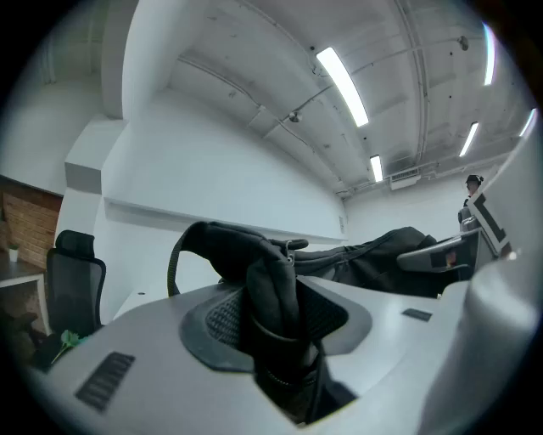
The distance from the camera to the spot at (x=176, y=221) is 100.8 centimeters.
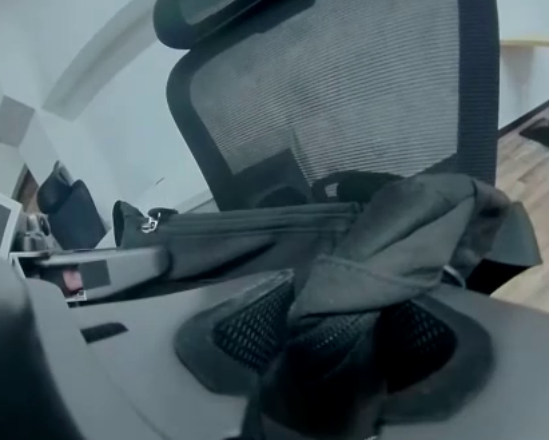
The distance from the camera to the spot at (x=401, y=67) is 15.0 centimeters.
